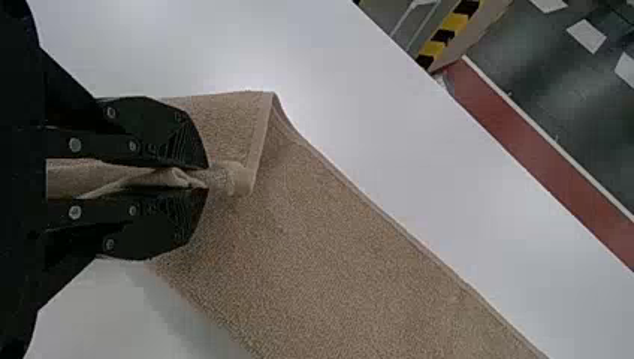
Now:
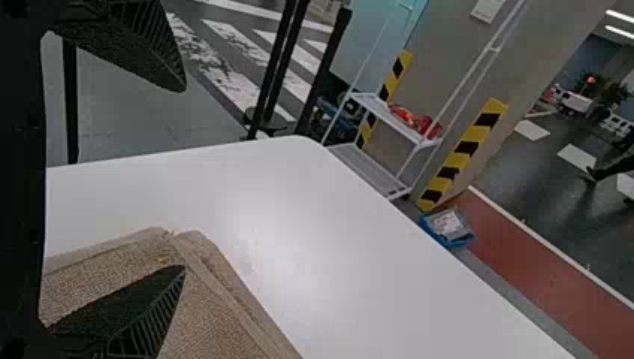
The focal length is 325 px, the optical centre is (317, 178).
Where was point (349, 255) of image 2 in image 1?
[324, 42]
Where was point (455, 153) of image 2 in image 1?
[453, 13]
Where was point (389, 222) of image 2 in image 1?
[362, 28]
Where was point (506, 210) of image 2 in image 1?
[495, 82]
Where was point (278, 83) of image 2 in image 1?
out of view
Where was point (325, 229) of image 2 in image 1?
[305, 23]
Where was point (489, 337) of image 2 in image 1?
[426, 110]
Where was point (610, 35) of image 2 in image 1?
out of view
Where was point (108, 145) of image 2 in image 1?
out of view
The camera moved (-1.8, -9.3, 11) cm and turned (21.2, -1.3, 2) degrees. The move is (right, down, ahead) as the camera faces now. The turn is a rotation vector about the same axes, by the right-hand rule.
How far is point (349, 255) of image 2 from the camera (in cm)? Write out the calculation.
Same point in image 1: (324, 42)
Lens distortion: small
Without the rotation = (324, 42) rotated by (-21.2, 1.3, -2) degrees = (328, 169)
Shift in y = 169 - 255 = -86 px
Pixels from centre = 169 - 178 = -9 px
Depth = (focal length * move down - pixels from centre * move ahead) / shift = (325 * (-9.3) - (-9) * 11) / (-86) = (-3022.5 - (-99)) / (-86) = -2923.5 / (-86) = 34.0 cm
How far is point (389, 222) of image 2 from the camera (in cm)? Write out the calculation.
Same point in image 1: (362, 28)
Lens distortion: small
Without the rotation = (362, 28) rotated by (-21.2, 1.3, -2) degrees = (362, 156)
Shift in y = 156 - 222 = -66 px
Pixels from centre = 156 - 178 = -22 px
Depth = (focal length * move down - pixels from centre * move ahead) / shift = (325 * (-9.3) - (-22) * 11) / (-66) = (-3022.5 - (-242)) / (-66) = -2780.5 / (-66) = 42.1 cm
